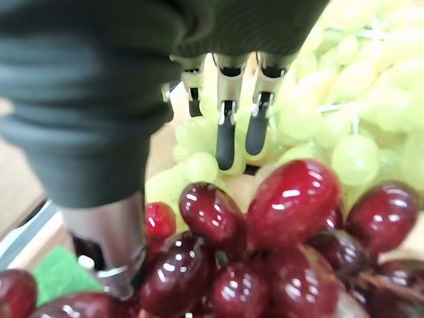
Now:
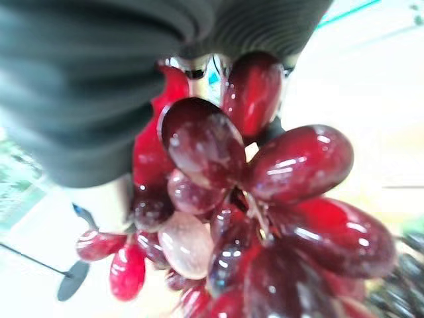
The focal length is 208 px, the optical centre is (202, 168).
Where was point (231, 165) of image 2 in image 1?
moved
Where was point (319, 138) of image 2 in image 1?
moved
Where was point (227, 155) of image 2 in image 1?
moved
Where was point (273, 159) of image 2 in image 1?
moved
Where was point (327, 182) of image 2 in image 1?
moved
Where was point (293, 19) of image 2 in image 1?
on the gripper
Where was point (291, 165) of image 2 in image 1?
moved
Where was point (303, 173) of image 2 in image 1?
moved
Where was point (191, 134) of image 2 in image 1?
moved
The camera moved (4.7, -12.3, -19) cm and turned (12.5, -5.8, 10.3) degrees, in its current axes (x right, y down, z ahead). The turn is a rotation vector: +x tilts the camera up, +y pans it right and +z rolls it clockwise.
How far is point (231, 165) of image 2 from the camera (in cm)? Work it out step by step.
Same point in image 1: it moved, so can't triangulate
Depth by eye ≈ 8.4 cm
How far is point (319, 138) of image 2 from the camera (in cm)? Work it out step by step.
Same point in image 1: it moved, so can't triangulate
Depth by eye ≈ 7.8 cm
